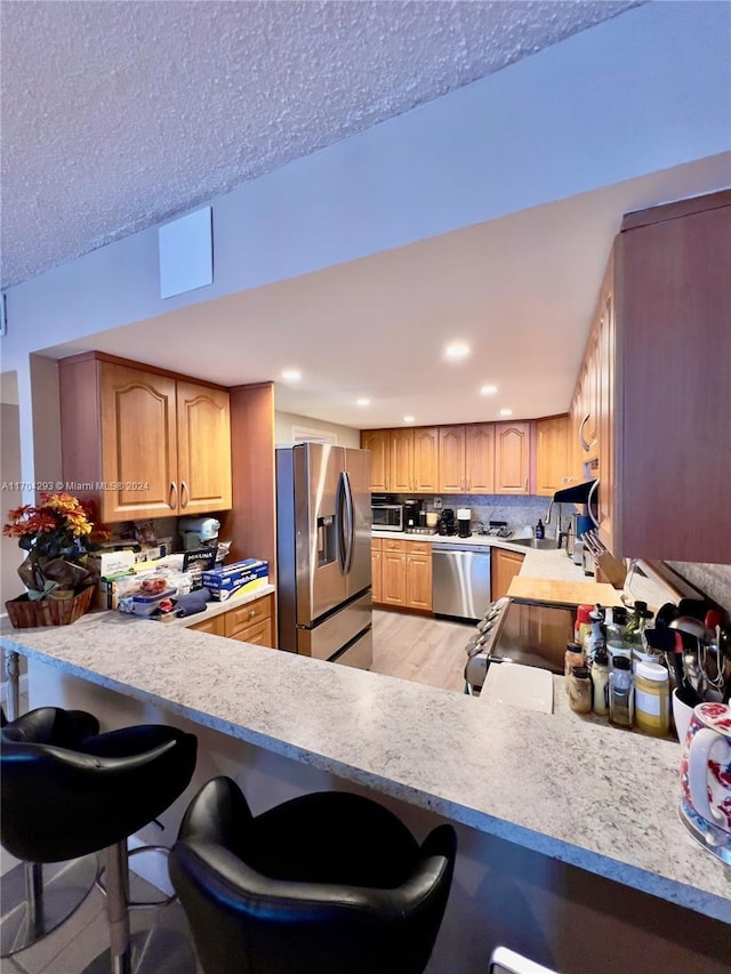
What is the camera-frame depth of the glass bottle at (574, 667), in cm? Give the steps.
Edges: (569, 642), (572, 698)
Real span parallel to the image plane ≈ 18.4 cm
Span in the image = sqrt((572 - 569)^2 + (698 - 642)^2) = 56 px
Focal length ≈ 390 px
Depth = focal length * real span / span in the image = 390 * 18.4 / 56 = 128.1 cm
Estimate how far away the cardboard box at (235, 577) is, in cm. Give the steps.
Edges: (203, 588), (269, 570)
Real span parallel to the image plane ≈ 40.5 cm
Span in the image = sqrt((269 - 203)^2 + (588 - 570)^2) = 68 px
Depth = focal length * real span / span in the image = 390 * 40.5 / 68 = 232.3 cm
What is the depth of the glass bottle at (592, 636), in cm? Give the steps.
Edges: (594, 608), (592, 662)
Real span parallel to the image plane ≈ 18.2 cm
Span in the image = sqrt((594 - 592)^2 + (662 - 608)^2) = 54 px
Depth = focal length * real span / span in the image = 390 * 18.2 / 54 = 131.4 cm
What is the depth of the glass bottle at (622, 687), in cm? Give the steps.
Edges: (621, 655), (621, 728)
Real span parallel to the image plane ≈ 20.9 cm
Span in the image = 728 - 655 = 73 px
Depth = focal length * real span / span in the image = 390 * 20.9 / 73 = 111.7 cm
